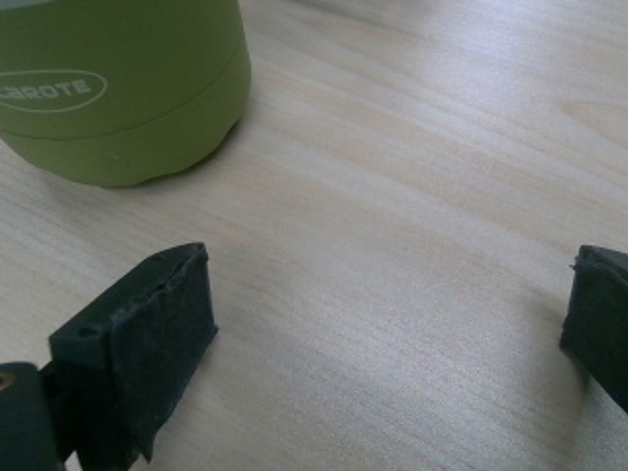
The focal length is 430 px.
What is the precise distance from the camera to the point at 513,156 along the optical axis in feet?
0.397

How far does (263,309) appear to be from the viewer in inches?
4.10

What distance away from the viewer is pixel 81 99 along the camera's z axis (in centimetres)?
9.0

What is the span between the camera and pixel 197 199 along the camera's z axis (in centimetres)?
12.1

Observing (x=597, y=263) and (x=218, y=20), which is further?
(x=218, y=20)

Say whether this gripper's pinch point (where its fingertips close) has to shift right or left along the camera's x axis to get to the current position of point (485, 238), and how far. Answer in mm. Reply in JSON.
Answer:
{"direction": "right", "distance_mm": 27}

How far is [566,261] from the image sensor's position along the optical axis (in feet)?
0.342

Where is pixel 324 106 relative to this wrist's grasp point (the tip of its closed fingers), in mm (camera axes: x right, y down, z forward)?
(-15, -47, 23)

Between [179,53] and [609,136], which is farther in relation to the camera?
[609,136]

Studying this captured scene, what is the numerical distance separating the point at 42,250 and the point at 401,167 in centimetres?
9.8

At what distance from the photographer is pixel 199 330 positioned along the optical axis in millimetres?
83

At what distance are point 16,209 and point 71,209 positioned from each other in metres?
0.015

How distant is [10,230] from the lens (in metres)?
0.119

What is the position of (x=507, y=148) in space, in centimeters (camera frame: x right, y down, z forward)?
(5.8, -2.6, 12.2)

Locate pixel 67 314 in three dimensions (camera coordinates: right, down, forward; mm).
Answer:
(-58, 19, 107)

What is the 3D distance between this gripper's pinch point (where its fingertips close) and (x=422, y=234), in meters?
0.012

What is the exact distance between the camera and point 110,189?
0.406 ft

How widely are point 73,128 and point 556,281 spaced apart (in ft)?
0.386

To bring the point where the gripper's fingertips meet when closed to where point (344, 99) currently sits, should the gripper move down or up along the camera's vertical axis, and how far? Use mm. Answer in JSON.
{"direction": "up", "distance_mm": 50}

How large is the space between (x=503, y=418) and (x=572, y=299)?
0.098 feet

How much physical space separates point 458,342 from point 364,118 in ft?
0.237

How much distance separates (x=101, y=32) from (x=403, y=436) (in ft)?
0.320

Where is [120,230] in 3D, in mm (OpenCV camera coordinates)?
(-51, -1, 117)

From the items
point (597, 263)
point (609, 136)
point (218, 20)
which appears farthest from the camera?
point (609, 136)

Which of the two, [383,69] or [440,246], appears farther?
[383,69]

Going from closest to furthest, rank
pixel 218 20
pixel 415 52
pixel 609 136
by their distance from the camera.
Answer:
1. pixel 218 20
2. pixel 609 136
3. pixel 415 52

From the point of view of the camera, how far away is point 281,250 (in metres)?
0.111
